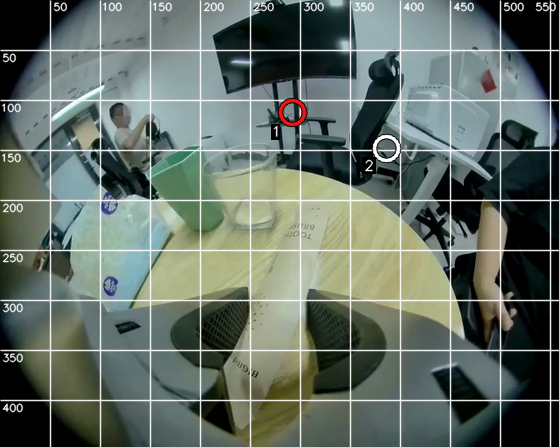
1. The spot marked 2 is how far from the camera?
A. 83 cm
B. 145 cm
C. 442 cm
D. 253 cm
B. 145 cm
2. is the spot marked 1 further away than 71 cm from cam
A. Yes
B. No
A. Yes
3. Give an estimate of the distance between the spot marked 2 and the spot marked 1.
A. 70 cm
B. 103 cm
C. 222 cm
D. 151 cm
D. 151 cm
